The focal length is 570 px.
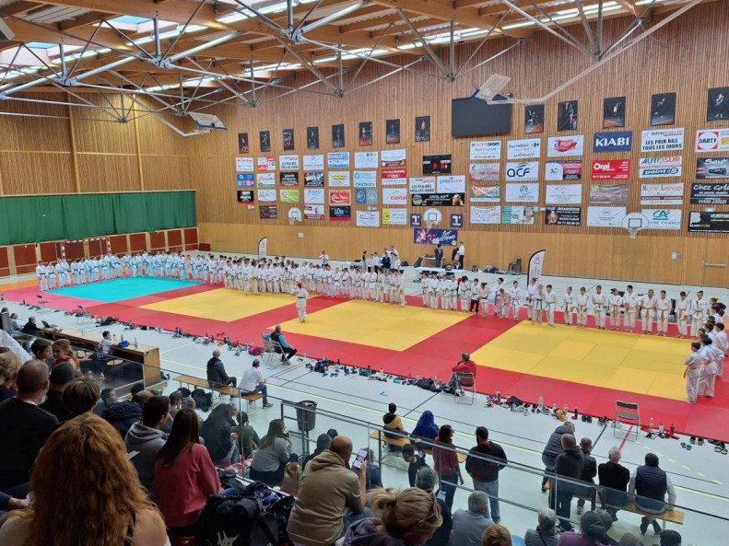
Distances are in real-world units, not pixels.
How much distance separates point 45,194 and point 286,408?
1156 inches

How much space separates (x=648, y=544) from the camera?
4.74 metres

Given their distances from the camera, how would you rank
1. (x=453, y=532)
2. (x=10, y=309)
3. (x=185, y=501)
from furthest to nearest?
(x=10, y=309)
(x=453, y=532)
(x=185, y=501)

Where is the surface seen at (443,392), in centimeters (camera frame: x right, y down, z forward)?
(171, 259, 1245)

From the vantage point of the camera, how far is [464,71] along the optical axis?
1066 inches

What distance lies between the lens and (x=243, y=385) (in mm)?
11257

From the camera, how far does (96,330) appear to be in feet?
58.5

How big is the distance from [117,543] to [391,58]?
2977 cm

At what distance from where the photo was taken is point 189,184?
38.3 meters

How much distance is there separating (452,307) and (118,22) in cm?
1525

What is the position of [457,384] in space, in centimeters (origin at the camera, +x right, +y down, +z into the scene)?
(197, 236, 1217)

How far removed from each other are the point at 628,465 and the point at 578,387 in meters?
3.75

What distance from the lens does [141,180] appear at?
3544cm

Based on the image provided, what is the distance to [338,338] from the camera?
17123mm

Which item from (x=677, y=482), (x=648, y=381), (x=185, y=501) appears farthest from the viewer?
(x=648, y=381)

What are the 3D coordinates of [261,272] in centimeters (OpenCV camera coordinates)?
(-438, -4, 2423)

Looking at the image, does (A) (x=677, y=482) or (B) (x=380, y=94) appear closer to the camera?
(A) (x=677, y=482)

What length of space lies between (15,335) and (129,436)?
8979 mm

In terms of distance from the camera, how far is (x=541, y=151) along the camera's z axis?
25.4 metres

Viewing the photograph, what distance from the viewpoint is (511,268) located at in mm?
26583

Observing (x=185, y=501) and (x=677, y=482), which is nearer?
(x=185, y=501)

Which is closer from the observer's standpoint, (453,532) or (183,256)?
(453,532)

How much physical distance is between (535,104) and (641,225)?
6.86 meters
